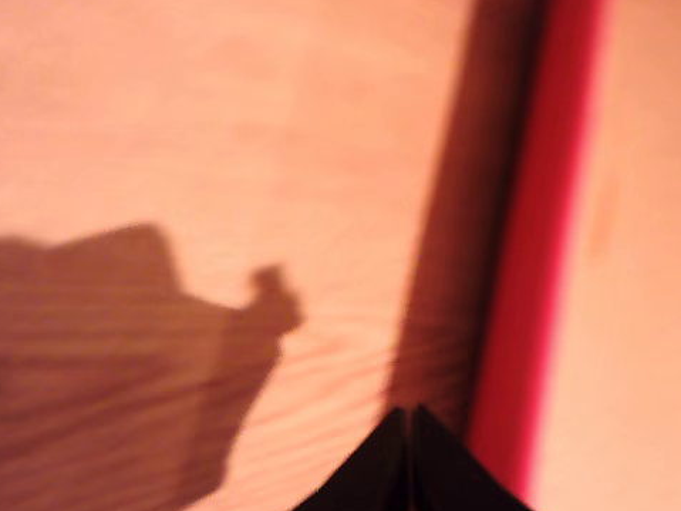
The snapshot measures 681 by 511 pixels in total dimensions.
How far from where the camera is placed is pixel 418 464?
10.6cm

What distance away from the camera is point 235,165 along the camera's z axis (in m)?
0.171

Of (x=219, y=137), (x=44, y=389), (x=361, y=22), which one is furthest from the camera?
(x=361, y=22)

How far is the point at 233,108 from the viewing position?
172 millimetres

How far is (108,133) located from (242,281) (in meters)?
0.047

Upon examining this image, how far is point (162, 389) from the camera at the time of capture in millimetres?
157

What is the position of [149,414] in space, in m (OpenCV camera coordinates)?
(-0.045, 0.038, 0.155)

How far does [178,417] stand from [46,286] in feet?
0.141

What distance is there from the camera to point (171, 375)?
0.520ft

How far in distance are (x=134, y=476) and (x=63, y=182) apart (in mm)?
68

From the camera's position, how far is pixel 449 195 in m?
0.221

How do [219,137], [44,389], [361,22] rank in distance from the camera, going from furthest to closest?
1. [361,22]
2. [219,137]
3. [44,389]

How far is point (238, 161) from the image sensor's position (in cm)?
17.2

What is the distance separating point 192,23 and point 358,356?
101mm

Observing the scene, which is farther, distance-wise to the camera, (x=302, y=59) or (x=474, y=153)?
(x=474, y=153)

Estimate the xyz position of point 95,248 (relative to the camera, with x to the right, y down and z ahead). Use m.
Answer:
(-0.055, -0.001, 0.150)

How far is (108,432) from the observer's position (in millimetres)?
150

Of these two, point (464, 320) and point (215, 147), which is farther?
point (464, 320)

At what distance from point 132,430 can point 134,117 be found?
0.073m

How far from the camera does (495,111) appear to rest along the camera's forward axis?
238mm

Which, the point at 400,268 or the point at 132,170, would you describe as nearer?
the point at 132,170

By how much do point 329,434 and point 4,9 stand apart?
0.129 meters

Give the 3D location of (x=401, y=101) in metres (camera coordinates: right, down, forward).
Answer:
(0.020, -0.050, 0.210)
